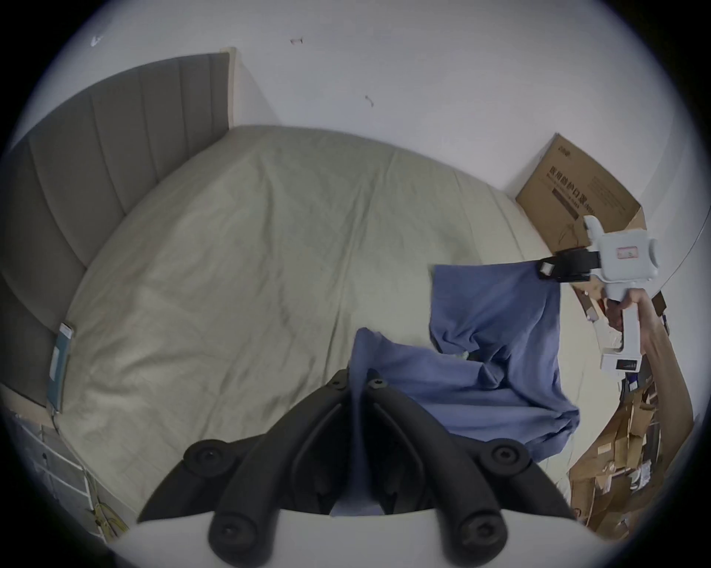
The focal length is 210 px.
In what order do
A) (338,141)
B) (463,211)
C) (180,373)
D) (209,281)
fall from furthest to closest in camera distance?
(338,141), (463,211), (209,281), (180,373)

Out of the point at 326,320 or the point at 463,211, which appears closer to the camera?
the point at 326,320

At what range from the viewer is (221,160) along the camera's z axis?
0.451m

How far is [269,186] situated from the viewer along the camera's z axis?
40.4cm

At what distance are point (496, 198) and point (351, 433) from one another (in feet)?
3.430

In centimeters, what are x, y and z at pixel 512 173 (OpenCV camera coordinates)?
(82.8, -58.8, 80.9)

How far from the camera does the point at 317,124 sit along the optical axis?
70.9cm

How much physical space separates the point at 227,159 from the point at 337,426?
2.190ft

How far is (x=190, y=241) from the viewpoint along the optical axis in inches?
11.18

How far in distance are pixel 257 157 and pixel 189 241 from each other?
1.134 ft

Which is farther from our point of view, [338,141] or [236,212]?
[338,141]

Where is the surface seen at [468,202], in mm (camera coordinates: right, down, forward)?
(380, -280, 614)

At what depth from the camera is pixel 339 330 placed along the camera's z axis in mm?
269

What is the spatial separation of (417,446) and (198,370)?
0.256 m

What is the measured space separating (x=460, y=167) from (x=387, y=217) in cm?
72.4

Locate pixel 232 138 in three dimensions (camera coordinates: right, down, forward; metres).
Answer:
(-0.453, -0.537, 0.559)

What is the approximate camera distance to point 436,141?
2.446 feet

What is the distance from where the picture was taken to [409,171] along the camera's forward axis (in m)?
0.618

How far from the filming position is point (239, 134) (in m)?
0.592

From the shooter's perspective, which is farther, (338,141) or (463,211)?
(338,141)

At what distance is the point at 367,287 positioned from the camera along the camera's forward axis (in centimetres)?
31.7

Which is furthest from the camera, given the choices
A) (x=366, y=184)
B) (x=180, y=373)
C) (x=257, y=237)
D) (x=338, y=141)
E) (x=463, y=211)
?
(x=338, y=141)
